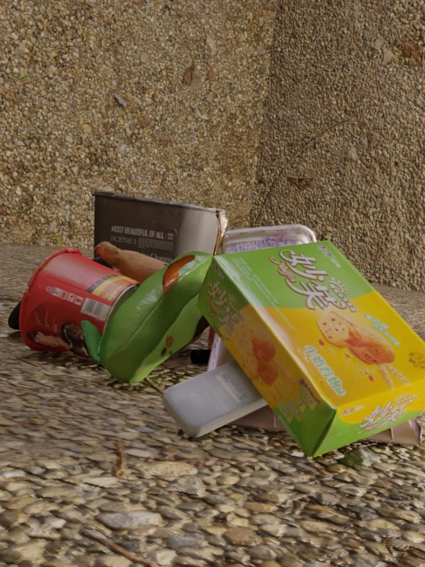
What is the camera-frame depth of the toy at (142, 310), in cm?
85.8
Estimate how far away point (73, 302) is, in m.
0.85
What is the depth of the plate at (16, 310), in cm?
102.5
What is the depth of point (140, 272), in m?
0.95
